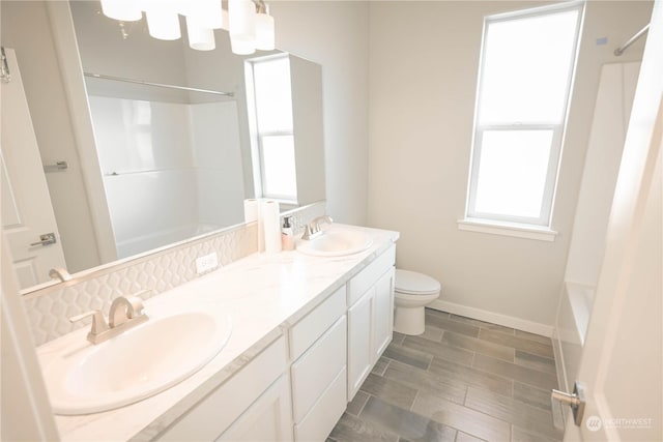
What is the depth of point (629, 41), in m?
1.79
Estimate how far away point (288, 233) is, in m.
1.83
